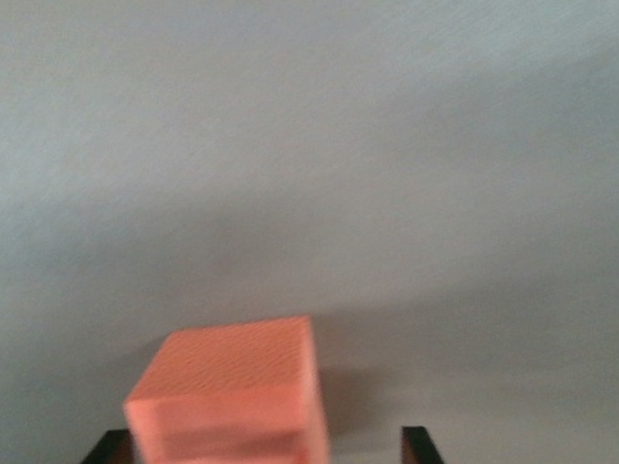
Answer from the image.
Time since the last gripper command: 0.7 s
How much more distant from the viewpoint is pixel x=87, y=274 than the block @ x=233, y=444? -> 5.9 cm
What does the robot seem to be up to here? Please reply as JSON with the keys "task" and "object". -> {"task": "probably reaching for or handling a block", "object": "orange block"}
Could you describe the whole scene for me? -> An orange block with a textured top sits near the bottom of the view, on a plain, smooth grey surface. Two dark gripper tips poke in at the bottom edge, one just left of the block and one off to its right. The rest of the surface is empty apart from soft shadows.
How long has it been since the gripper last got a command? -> 0.7 s
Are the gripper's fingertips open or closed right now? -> Open, spread apart
